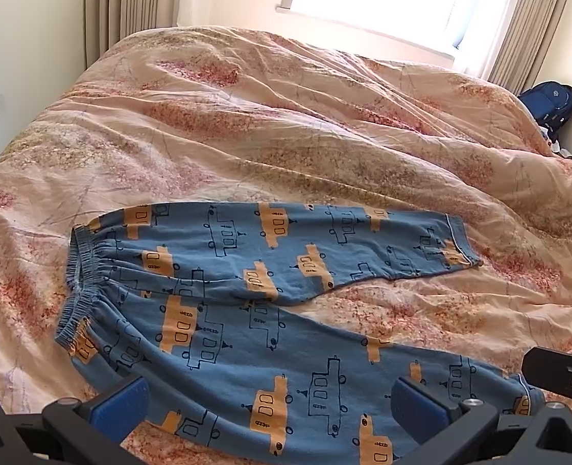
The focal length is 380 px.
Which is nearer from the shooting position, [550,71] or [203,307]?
[203,307]

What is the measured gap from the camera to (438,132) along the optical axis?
1019 millimetres

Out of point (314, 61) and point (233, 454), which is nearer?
point (233, 454)

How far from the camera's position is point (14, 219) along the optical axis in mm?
473

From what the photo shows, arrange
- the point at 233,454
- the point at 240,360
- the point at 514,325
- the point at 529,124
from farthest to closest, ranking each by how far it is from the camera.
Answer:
the point at 529,124 → the point at 514,325 → the point at 240,360 → the point at 233,454

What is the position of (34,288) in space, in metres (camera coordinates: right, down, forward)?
(-0.329, 0.062, 0.416)

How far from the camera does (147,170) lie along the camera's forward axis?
0.646 metres

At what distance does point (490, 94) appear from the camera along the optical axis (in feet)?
3.895

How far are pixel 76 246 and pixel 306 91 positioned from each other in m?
0.740

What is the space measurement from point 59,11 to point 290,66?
1746mm

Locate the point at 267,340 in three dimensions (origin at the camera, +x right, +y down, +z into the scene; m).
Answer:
(-0.023, 0.132, 0.457)

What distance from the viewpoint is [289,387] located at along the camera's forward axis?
0.422m

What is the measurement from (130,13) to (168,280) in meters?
2.342

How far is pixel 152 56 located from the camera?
98.0 cm

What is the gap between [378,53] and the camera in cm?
243.0

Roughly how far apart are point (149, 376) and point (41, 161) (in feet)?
1.496

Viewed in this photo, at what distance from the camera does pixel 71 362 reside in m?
0.369

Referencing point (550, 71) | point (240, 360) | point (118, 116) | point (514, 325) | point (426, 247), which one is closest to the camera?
point (240, 360)

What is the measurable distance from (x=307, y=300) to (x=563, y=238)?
0.739 meters

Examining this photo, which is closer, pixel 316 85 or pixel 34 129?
pixel 34 129

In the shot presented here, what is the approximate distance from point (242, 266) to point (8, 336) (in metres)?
0.336

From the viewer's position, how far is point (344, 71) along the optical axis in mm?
1159

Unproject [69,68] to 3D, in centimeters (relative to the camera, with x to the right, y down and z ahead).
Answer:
(-136.7, -112.0, 201.8)
